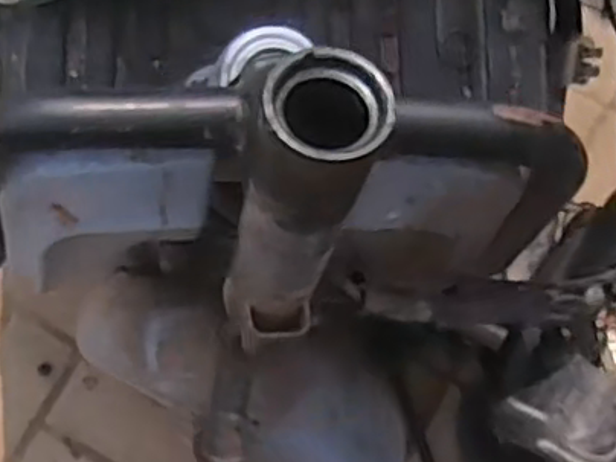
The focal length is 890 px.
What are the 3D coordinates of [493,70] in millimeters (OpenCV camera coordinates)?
(160, -143, 802)

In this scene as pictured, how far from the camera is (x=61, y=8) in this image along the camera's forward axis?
0.72 metres

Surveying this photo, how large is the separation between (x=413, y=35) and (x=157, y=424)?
0.56 metres

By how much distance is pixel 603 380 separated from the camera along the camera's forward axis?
710 mm

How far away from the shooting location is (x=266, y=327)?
486 mm

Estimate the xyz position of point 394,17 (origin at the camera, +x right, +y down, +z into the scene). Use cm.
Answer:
(7.5, -19.1, 79.4)

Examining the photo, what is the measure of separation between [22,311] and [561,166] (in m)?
0.69

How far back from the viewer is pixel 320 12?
30.80 inches

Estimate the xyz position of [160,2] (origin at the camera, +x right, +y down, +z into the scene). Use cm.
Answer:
(-12.8, -19.8, 74.8)

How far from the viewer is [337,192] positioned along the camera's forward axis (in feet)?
1.22

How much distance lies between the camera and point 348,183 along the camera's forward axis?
0.37 meters

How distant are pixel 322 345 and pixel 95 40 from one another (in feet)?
1.15

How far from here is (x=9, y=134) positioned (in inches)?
18.09

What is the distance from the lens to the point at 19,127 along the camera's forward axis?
1.498 ft

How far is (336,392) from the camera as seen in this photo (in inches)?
34.35
